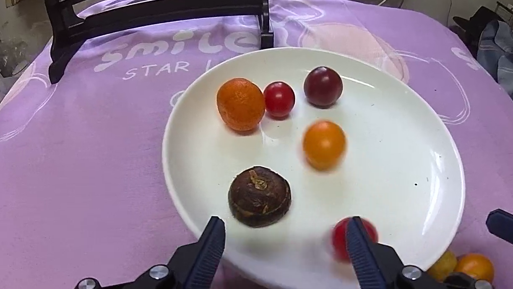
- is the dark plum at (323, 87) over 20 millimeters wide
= yep
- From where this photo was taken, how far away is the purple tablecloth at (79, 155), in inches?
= 7.6
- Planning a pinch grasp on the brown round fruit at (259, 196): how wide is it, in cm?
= 4.1
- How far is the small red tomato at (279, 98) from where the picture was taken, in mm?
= 224
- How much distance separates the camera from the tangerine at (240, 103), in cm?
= 19.7
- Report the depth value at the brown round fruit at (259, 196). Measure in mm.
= 162
